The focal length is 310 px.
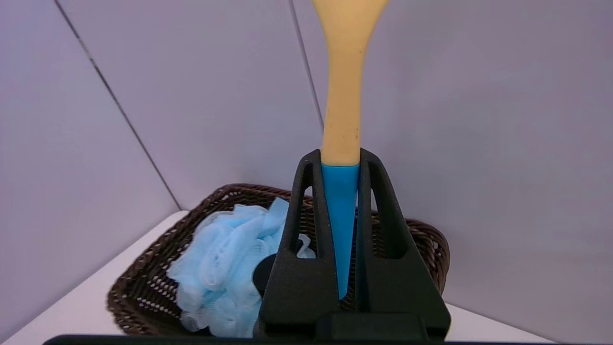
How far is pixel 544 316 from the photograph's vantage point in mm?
269

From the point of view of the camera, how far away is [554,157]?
0.201m

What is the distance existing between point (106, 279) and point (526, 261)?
58.2 cm

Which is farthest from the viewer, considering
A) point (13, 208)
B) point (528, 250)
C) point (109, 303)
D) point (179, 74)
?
point (13, 208)

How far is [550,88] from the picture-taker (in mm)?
182

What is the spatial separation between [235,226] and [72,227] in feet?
1.169

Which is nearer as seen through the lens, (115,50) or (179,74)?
(179,74)

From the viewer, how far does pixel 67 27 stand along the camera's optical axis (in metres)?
0.438

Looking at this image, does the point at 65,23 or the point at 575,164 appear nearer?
the point at 575,164

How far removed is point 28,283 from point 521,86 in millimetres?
640

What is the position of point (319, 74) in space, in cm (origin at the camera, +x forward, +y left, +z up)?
(27.5, -0.9, 8.9)

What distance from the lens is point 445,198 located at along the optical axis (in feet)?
0.876

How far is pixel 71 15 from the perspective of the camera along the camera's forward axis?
43.7 cm

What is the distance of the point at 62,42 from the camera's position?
1.430ft

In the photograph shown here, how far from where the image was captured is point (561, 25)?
0.539 feet

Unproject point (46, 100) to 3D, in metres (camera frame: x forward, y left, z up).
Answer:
(0.433, 0.369, 0.106)

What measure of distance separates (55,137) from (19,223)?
5.06 inches
